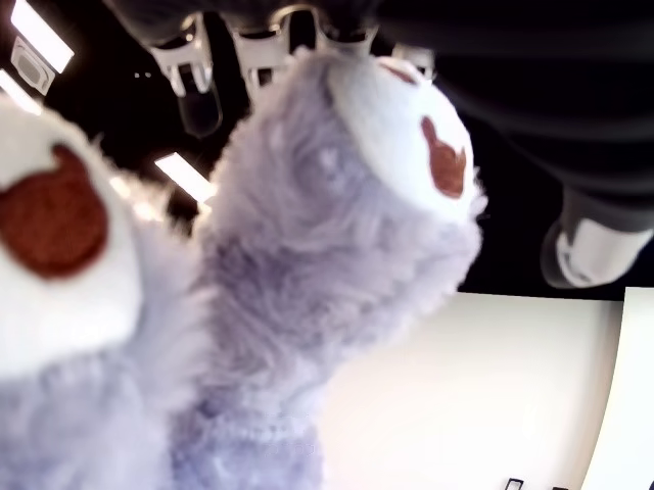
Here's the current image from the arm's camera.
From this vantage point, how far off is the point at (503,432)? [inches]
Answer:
In camera coordinates, the point at (503,432) has a depth of 122.6 inches.
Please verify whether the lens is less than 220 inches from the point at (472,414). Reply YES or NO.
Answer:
YES
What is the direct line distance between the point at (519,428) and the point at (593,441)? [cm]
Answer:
Measured point to point, the point at (519,428) and the point at (593,441) are 71.5 centimeters apart.
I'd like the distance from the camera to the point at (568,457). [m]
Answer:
Along the camera's viewing axis, the point at (568,457) is 2.649 meters out.
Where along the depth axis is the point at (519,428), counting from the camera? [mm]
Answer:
The camera sees the point at (519,428) at a depth of 3050 millimeters.
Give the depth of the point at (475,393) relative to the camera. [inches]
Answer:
In camera coordinates, the point at (475,393) has a depth of 131.7 inches.
